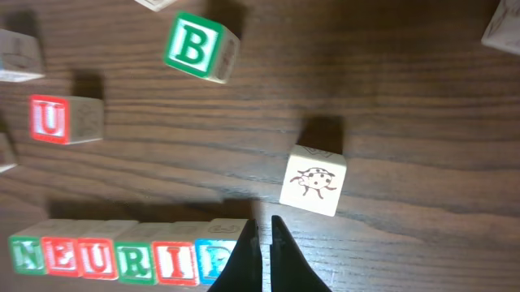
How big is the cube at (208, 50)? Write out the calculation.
Actual size: about 4.0 cm
Opposite edges: (169, 37), (235, 59)
Apparent size = sqrt((235 - 169)^2 + (59 - 37)^2) = 70 px
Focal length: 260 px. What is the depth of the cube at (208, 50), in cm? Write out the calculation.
Distance = focal length * actual size / apparent size = 260 * 4.0 / 70 = 14.9 cm
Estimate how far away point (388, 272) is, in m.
0.167
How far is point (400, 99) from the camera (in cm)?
15.3
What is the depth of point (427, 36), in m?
0.145
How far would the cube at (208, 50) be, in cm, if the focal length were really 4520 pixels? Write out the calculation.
Distance = focal length * actual size / apparent size = 4520 * 4.0 / 70 = 258.3 cm
